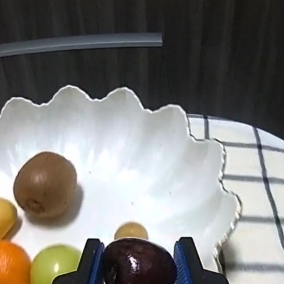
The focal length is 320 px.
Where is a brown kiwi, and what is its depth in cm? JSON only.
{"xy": [45, 184], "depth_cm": 26.0}
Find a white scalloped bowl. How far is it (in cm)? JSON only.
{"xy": [159, 138], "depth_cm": 30.8}
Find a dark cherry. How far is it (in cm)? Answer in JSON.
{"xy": [140, 275], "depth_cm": 10.4}
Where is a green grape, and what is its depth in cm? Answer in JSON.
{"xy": [53, 263], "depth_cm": 20.4}
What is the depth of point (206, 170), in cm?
26.1
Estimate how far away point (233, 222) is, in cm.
20.4
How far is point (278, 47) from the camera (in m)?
0.76
